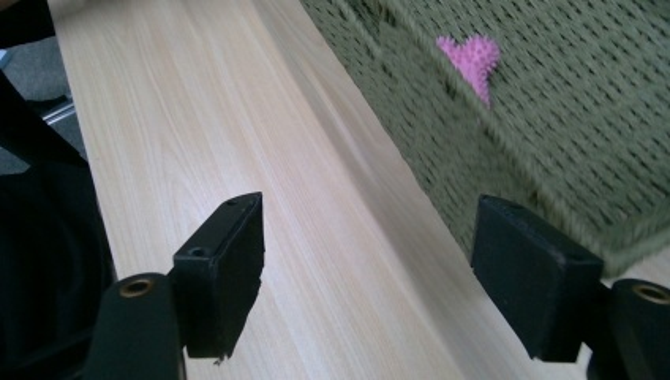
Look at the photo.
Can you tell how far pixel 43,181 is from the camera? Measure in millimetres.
Relative to the camera, pixel 43,181 sits at a depth of 392 millimetres.

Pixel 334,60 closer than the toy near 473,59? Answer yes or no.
No.

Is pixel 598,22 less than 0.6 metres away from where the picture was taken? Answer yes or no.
Yes.

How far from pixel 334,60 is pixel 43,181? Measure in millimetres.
Pixel 43,181 and pixel 334,60 are 362 millimetres apart.

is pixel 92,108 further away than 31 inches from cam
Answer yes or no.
No.

